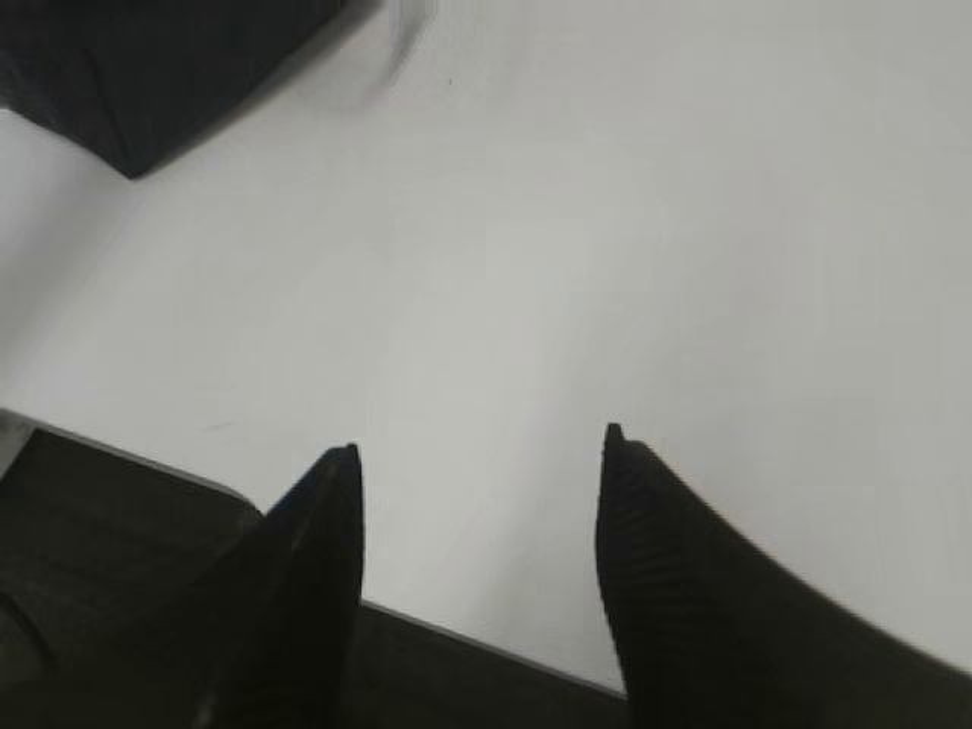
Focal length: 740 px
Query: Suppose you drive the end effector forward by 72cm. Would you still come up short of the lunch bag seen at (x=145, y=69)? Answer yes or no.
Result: No
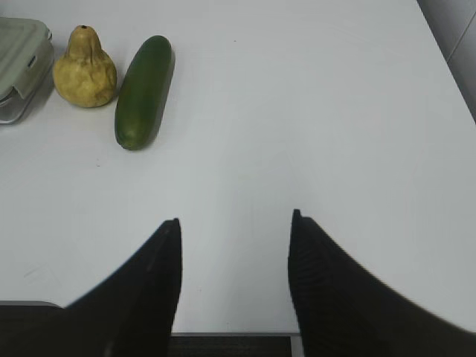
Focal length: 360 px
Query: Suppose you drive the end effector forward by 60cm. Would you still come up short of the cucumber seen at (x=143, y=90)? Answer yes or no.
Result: No
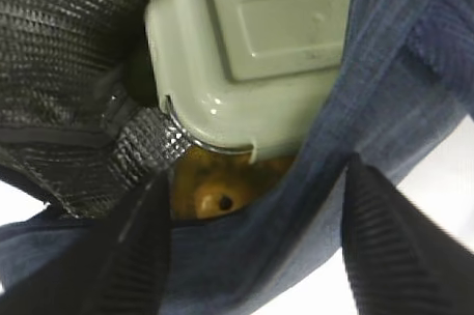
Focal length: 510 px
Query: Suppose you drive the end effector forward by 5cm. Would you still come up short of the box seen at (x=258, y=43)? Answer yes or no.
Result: Yes
